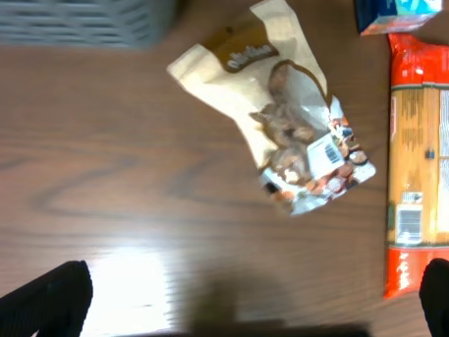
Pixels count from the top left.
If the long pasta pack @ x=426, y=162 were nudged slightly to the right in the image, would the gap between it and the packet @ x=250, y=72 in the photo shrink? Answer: no
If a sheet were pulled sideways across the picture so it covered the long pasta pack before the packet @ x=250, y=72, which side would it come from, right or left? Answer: right
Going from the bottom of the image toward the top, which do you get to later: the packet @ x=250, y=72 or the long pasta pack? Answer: the packet
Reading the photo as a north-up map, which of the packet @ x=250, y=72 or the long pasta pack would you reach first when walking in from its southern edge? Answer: the long pasta pack
